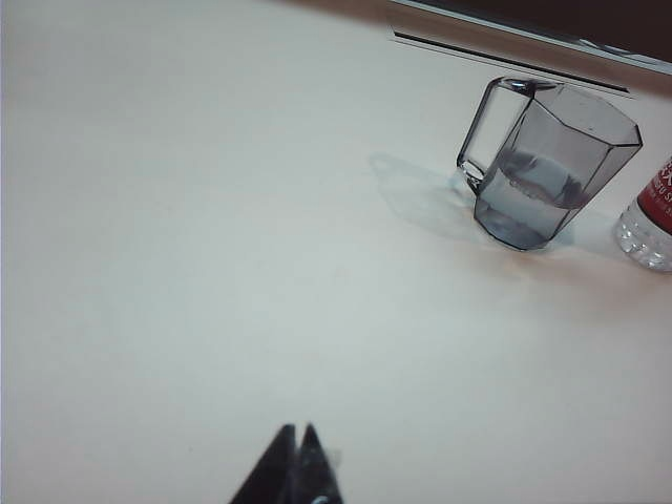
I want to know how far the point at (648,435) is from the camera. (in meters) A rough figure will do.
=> 0.28 meters
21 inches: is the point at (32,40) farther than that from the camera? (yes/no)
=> No
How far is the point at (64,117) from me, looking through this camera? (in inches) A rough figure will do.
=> 14 inches
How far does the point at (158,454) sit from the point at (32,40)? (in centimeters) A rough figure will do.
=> 38 centimeters
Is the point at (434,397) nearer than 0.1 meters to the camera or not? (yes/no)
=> No
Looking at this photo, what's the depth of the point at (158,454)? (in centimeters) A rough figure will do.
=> 20 centimeters
